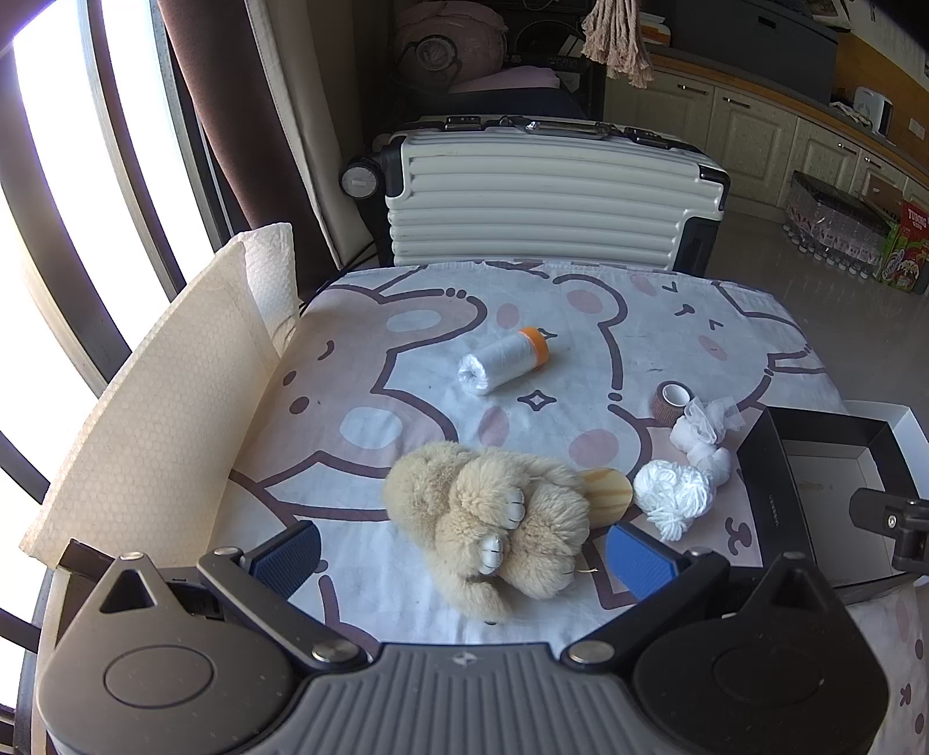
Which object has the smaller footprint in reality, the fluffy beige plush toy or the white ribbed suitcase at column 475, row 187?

The fluffy beige plush toy

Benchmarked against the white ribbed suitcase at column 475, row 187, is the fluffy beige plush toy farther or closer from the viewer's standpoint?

Closer

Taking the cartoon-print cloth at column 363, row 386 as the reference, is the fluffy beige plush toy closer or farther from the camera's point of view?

Closer

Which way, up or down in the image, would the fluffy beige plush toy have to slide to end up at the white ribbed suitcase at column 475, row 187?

Up

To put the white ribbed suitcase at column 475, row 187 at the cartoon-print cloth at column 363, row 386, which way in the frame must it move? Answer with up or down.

Down

